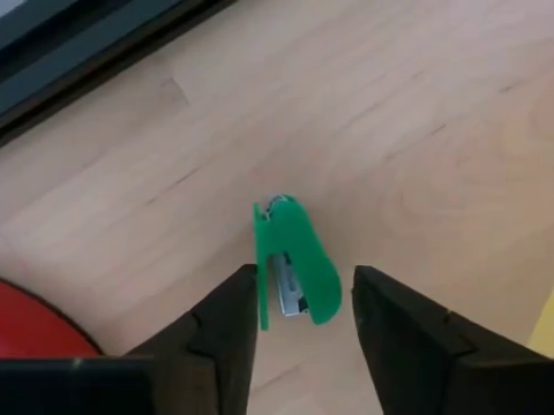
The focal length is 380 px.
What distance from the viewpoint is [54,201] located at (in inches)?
4.38

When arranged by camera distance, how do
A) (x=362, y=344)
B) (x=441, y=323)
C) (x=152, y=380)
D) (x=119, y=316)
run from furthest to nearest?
1. (x=119, y=316)
2. (x=362, y=344)
3. (x=441, y=323)
4. (x=152, y=380)

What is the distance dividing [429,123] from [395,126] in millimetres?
11

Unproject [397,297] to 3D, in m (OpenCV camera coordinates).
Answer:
(0.027, 0.020, 0.083)

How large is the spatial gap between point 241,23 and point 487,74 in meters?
0.074

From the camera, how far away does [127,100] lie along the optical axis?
0.108 m

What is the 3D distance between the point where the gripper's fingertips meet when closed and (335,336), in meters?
0.029

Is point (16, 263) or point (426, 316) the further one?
point (16, 263)

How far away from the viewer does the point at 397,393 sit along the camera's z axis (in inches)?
3.06

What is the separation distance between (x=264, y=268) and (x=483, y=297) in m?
0.074

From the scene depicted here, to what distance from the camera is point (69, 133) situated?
0.355 feet

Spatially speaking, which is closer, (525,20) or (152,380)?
(152,380)

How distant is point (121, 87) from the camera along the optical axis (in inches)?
4.21

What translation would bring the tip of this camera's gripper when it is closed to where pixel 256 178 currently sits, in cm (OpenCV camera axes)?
(-1.4, -2.9, 0.4)

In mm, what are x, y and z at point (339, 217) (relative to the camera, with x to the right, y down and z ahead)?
(19, 3, 117)

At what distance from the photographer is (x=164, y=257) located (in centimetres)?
11.6

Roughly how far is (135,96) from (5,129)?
0.037 m

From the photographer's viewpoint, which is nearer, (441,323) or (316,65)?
(441,323)

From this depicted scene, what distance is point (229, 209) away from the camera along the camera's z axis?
0.115m

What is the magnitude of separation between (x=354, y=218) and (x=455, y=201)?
32 mm

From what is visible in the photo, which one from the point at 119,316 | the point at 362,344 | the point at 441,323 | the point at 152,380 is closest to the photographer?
the point at 152,380

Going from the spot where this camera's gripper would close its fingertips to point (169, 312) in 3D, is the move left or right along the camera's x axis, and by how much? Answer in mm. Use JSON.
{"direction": "left", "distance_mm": 42}

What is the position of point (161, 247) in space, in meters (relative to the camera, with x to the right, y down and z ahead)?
(-0.036, 0.012, 0.116)

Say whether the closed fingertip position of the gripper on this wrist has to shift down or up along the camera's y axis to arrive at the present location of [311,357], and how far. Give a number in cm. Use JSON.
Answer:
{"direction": "down", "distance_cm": 3.0}

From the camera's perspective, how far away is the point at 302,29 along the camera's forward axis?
0.352 ft

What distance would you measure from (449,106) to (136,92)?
9.3 centimetres

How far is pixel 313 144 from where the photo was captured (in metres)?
0.113
